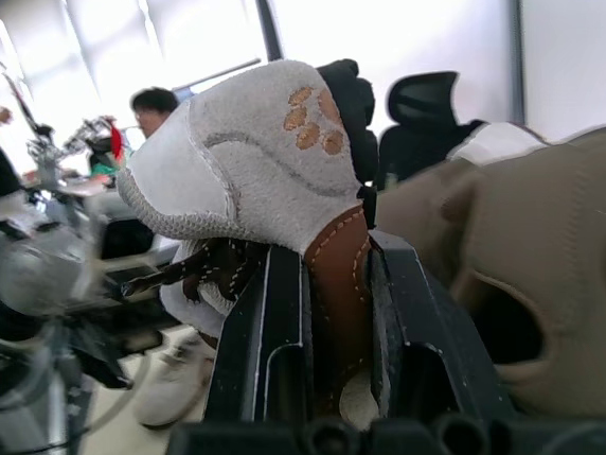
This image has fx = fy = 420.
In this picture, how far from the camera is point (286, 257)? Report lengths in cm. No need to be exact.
8 cm
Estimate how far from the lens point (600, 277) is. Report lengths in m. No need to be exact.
0.11 m
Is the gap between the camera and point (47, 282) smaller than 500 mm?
yes
